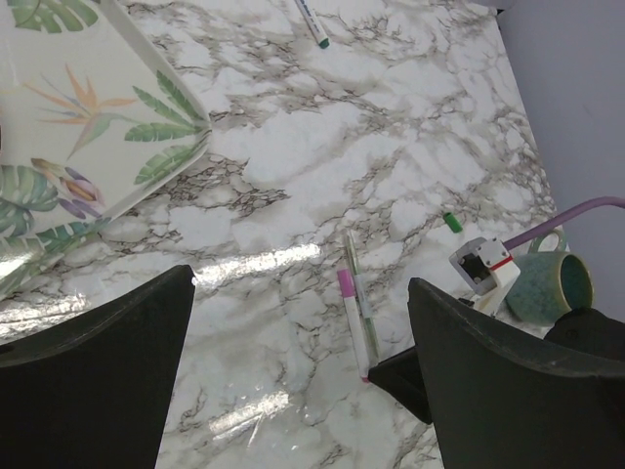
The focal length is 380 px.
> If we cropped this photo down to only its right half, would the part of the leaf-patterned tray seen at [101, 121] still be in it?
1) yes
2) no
2
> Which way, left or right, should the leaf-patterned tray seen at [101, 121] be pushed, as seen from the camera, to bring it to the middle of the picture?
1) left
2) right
2
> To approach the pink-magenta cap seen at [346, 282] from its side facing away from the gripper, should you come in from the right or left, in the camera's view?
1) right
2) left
1
